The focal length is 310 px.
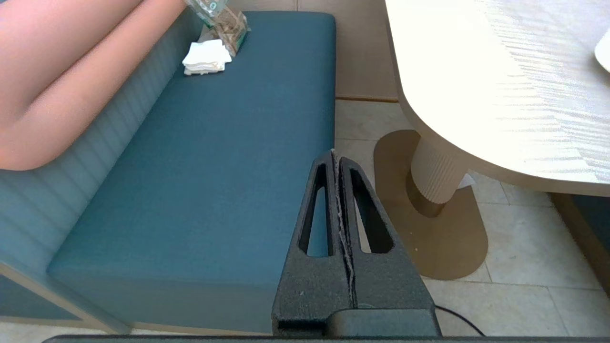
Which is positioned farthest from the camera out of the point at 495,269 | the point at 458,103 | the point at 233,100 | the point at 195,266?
the point at 495,269

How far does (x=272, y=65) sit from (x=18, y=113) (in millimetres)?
696

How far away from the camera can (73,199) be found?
64.1 cm

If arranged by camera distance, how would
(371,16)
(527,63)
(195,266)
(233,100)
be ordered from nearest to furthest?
(527,63), (195,266), (233,100), (371,16)

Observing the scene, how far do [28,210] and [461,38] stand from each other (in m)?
0.83

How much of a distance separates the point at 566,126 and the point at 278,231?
0.48m

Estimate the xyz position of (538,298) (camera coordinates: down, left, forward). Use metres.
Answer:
(0.399, -0.734, 0.978)

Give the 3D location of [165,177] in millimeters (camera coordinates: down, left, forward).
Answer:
(11, 322, 706)

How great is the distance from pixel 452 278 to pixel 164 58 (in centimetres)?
112.6

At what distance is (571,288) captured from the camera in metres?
1.00

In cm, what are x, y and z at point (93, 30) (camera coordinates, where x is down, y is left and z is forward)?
(-28.1, 42.1, 60.8)

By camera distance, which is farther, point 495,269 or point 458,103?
point 495,269

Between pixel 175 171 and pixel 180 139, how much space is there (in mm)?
110

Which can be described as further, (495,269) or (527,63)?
(495,269)

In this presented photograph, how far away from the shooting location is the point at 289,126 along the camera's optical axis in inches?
32.51

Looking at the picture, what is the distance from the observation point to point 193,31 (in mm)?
1083

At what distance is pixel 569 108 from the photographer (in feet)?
1.36

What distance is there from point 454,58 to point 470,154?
0.706ft

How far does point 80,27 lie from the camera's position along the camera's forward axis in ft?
1.90

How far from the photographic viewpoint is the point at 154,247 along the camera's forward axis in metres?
0.60

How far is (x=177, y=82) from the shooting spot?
0.96 metres

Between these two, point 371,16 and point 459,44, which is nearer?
point 459,44

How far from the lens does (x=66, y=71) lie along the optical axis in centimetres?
57.1
